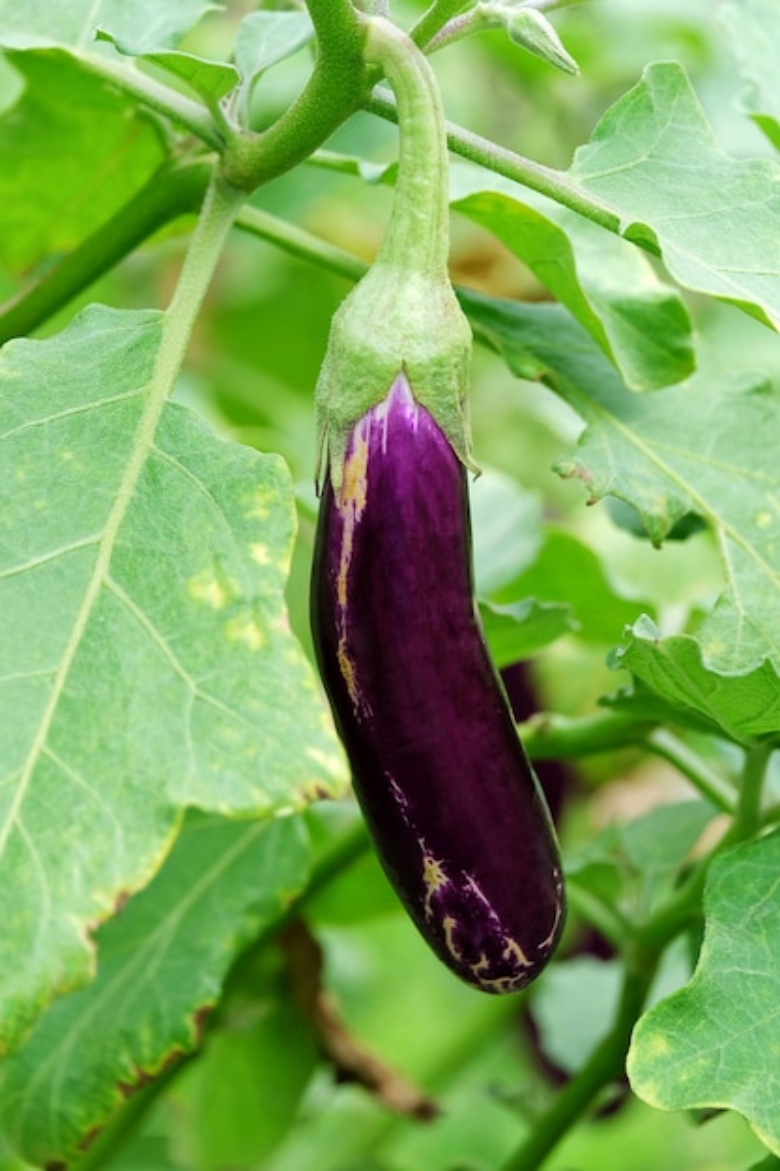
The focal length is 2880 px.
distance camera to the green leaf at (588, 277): 35 inches
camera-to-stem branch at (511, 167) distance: 30 inches
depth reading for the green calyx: 28 inches
